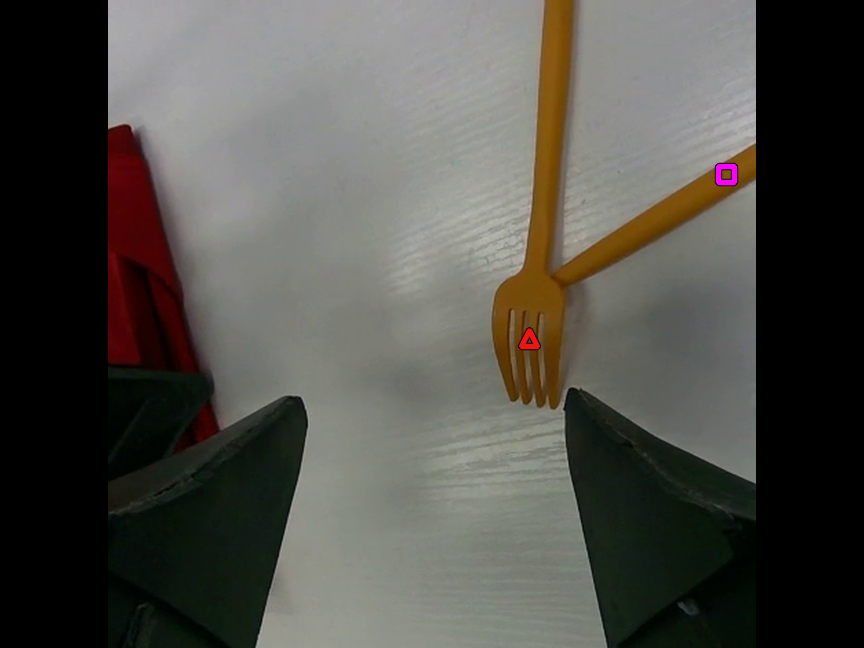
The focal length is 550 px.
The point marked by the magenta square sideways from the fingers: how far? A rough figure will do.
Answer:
3in right
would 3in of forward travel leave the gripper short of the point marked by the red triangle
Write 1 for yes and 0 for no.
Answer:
0
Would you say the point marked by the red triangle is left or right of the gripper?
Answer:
right
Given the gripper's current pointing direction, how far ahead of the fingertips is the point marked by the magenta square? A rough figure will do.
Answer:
about 2in
